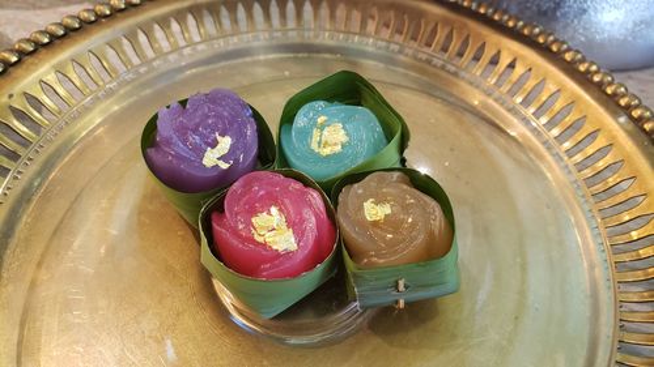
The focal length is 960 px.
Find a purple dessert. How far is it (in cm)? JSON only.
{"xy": [204, 143], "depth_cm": 33.4}
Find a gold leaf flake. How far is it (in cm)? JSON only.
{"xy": [274, 230], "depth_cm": 31.6}
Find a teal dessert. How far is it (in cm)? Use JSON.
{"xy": [331, 139], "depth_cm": 34.2}
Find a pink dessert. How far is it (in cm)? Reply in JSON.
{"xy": [272, 227], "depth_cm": 31.7}
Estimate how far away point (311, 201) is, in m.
0.32
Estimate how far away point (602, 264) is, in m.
0.35
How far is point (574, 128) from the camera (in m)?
0.38
